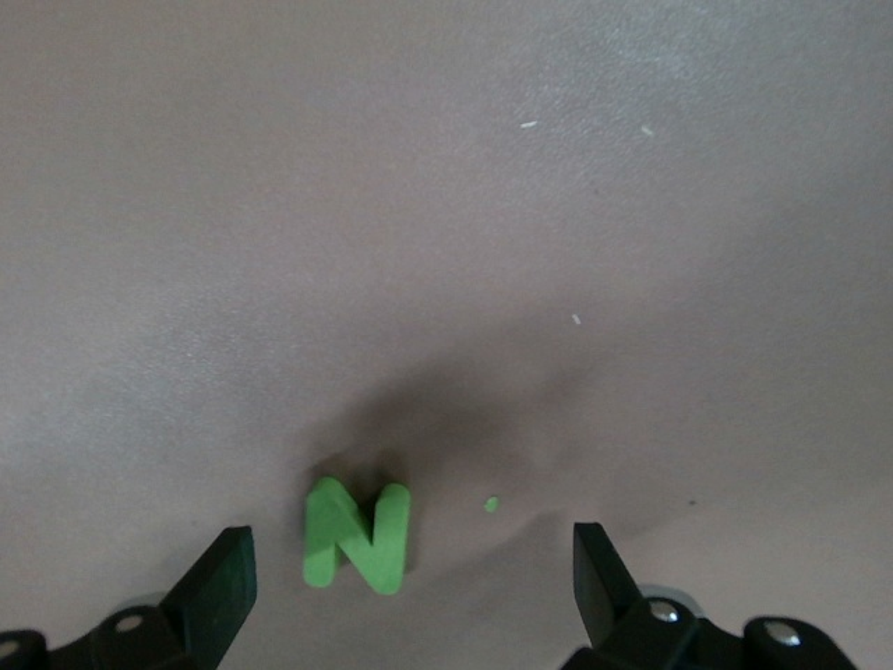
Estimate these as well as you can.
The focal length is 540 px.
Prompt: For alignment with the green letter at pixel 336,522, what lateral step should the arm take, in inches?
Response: 0.9 in to the left

